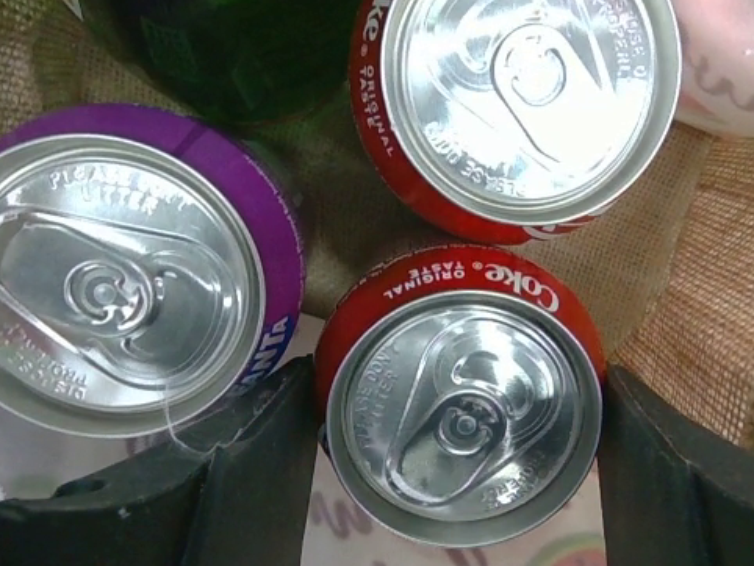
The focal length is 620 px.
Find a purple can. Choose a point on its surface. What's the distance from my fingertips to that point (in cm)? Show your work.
Where the fingertips would meet: pixel (453, 376), depth ≈ 14.9 cm
Purple can: pixel (135, 271), depth ≈ 10.3 cm
Ahead = object depth - fingertip depth = 10.3 - 14.9 = -4.6 cm
Right of the fingertips ≈ -5.3 cm
Down from the fingertips ≈ -2.3 cm
Straight-line distance = sqrt(ahead^2 + right^2 + down^2) = sqrt((-4.6)^2 + (-5.3)^2 + (-2.3)^2) = 7.4 cm
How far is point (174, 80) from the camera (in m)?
0.127
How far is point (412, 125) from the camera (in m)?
0.105
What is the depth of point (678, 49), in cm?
10.8
